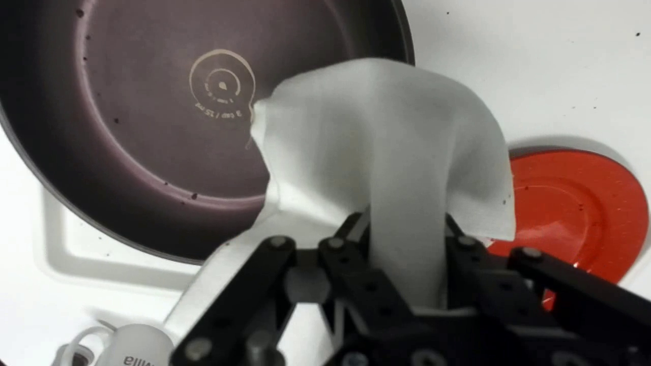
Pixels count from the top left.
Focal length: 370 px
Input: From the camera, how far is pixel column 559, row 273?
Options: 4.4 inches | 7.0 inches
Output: 4.4 inches
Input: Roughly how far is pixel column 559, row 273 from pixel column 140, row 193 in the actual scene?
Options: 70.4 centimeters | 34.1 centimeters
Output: 34.1 centimeters
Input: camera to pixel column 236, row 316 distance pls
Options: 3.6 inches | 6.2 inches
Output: 3.6 inches
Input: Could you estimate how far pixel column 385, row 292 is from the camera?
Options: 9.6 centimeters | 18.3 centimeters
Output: 9.6 centimeters
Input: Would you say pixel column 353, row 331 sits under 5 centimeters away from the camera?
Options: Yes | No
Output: No
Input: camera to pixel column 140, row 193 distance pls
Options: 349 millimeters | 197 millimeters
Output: 349 millimeters
